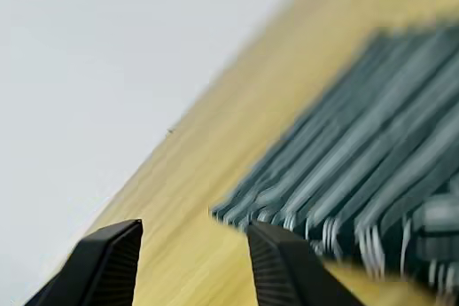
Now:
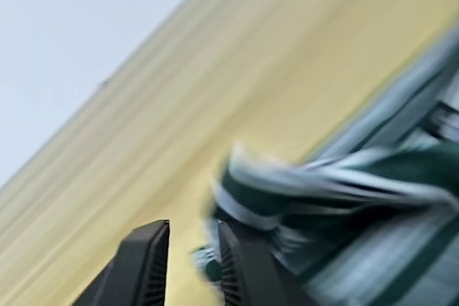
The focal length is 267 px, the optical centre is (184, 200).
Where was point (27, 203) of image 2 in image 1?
[118, 212]
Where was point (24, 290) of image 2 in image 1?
hidden
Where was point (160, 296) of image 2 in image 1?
on the gripper
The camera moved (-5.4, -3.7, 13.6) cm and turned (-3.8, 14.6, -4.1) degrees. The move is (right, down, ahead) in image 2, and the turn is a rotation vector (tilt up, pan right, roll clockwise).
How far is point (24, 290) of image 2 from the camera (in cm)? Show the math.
Match in image 1: hidden, so can't triangulate
Estimated depth ≈ 29.4 cm
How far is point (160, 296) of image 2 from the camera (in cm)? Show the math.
Match in image 1: it moves with the camera, so can't triangulate
Estimated depth ≈ 7.6 cm
